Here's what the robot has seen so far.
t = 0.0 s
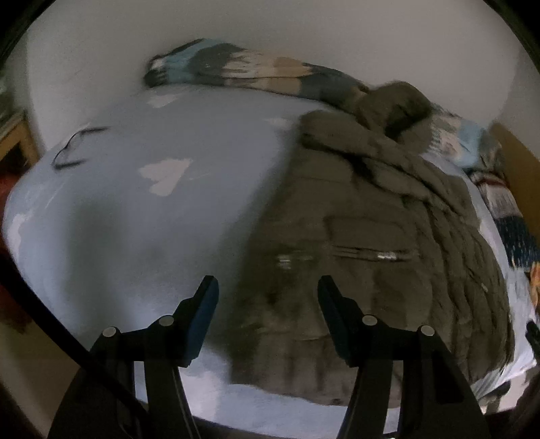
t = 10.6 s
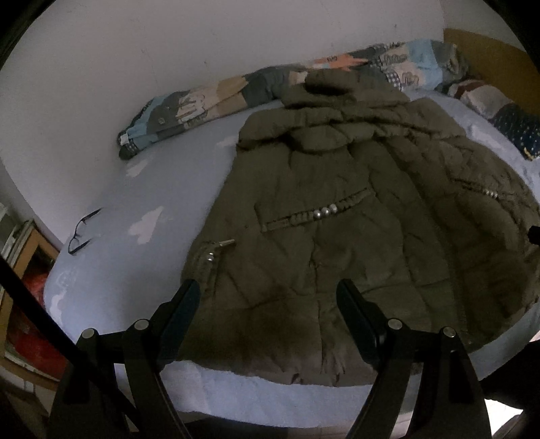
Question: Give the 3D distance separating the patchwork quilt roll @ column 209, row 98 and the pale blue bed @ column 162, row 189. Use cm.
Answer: 48.6 cm

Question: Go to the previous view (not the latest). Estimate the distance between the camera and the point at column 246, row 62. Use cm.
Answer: Around 60.5 cm.

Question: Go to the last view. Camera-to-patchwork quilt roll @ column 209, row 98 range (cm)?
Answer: Approximately 68.8 cm.

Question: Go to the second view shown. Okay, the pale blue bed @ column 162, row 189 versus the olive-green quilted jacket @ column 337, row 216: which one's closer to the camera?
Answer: The olive-green quilted jacket is closer.

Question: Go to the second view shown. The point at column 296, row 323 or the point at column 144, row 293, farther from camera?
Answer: It's the point at column 144, row 293.

